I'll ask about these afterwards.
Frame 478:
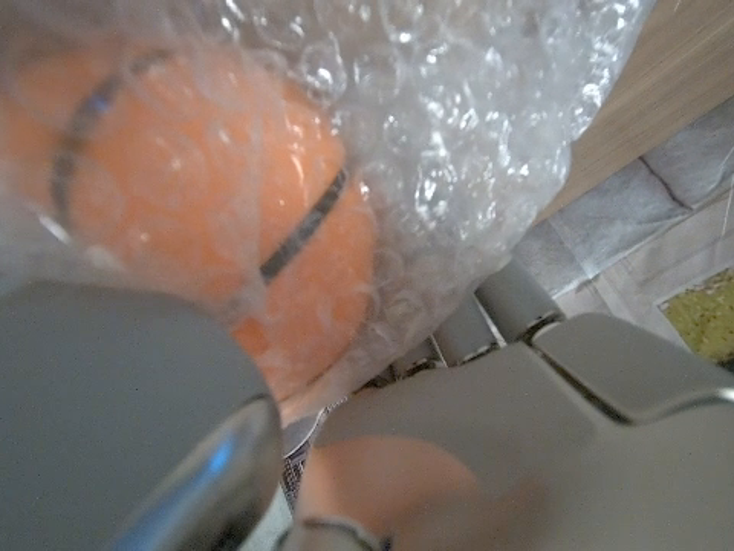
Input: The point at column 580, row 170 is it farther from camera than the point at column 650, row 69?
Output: Yes
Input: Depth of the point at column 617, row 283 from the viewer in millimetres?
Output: 386 millimetres
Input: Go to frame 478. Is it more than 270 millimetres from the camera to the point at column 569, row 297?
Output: Yes
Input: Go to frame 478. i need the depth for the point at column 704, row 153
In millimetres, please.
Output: 347 millimetres
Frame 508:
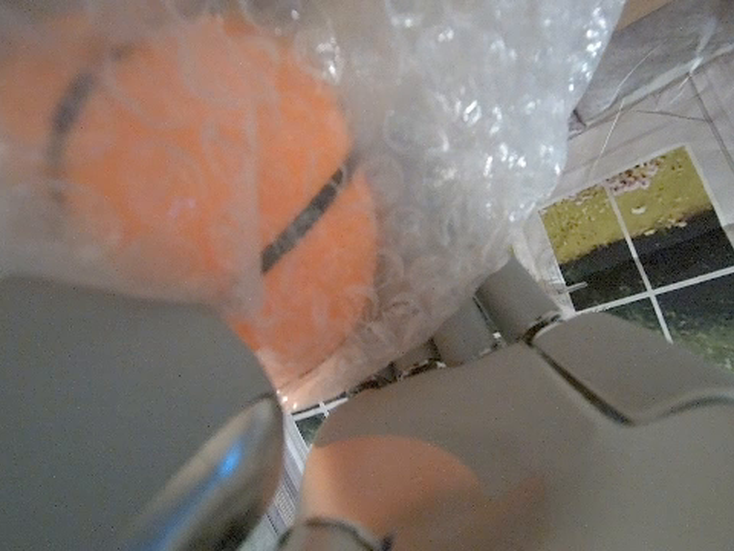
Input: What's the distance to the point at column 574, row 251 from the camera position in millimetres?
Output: 395 millimetres
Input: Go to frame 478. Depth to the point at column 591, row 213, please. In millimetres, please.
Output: 408 millimetres
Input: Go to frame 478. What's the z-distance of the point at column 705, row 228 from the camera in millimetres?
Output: 338 millimetres
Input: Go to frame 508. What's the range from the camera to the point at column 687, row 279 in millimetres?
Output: 339 millimetres
